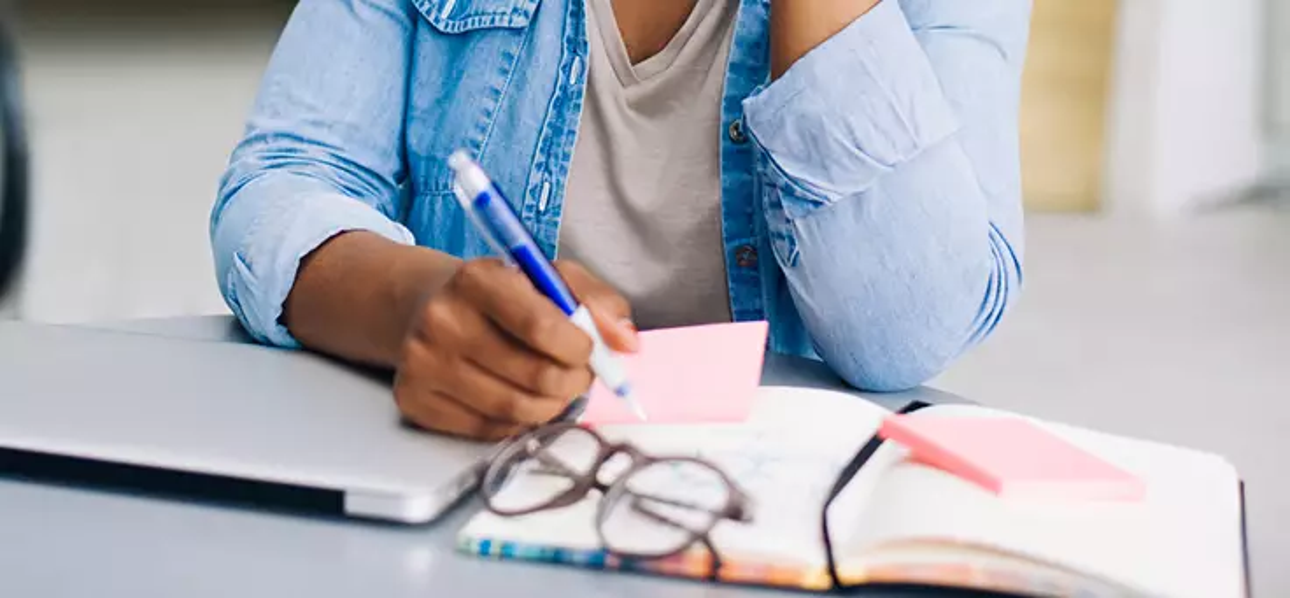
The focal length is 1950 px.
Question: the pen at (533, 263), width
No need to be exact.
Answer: 1 centimetre.

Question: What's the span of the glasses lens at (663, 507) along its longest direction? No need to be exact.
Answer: 5 centimetres.

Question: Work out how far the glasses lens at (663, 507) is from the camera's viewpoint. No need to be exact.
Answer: 76 centimetres.

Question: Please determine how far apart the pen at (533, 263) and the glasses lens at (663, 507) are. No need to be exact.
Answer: 13 centimetres.

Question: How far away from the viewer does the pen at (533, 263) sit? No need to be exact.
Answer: 83 centimetres.

